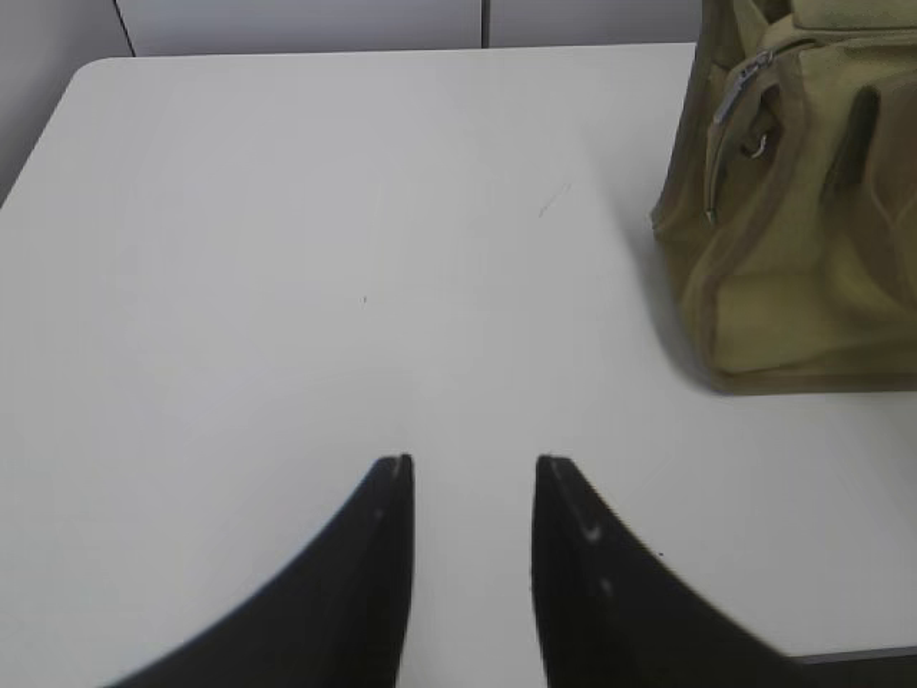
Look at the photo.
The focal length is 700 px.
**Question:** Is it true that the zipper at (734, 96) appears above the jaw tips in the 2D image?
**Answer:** yes

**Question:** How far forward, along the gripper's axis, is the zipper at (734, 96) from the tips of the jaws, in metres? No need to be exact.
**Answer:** 0.26 metres

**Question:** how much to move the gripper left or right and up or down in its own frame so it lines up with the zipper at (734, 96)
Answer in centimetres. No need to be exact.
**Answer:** 13 centimetres to the right; 5 centimetres up

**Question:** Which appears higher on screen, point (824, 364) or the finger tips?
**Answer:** point (824, 364)

